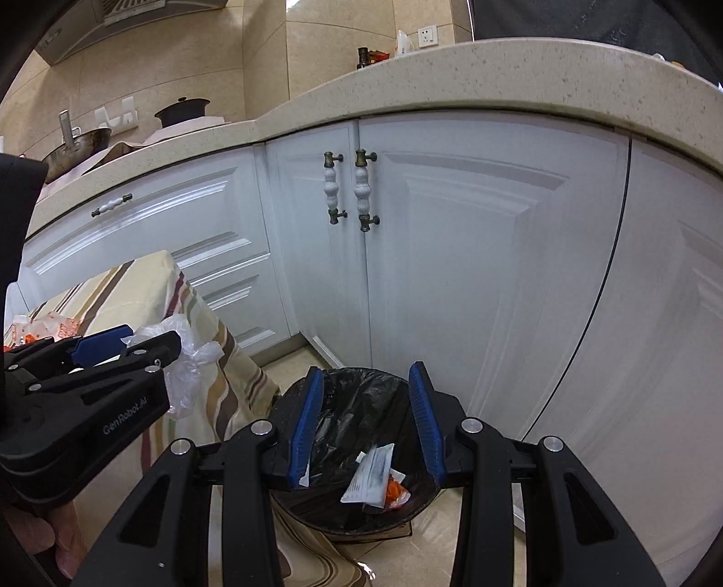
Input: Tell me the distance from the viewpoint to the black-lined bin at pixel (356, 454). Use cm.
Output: 40.5 cm
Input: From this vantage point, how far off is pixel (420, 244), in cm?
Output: 34.8 cm
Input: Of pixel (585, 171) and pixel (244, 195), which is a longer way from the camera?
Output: pixel (244, 195)
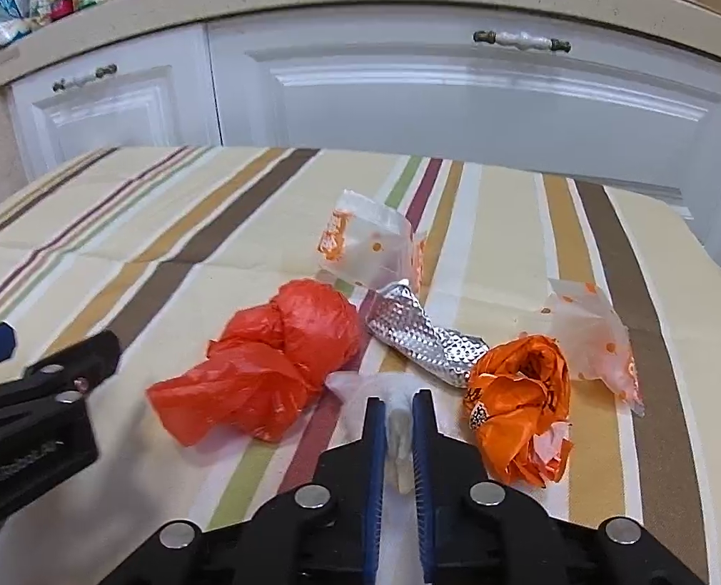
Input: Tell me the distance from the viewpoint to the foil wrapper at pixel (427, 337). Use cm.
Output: 19.6 cm
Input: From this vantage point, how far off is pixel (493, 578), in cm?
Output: 6.3 cm
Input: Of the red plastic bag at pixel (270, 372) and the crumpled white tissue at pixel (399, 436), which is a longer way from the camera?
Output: the red plastic bag
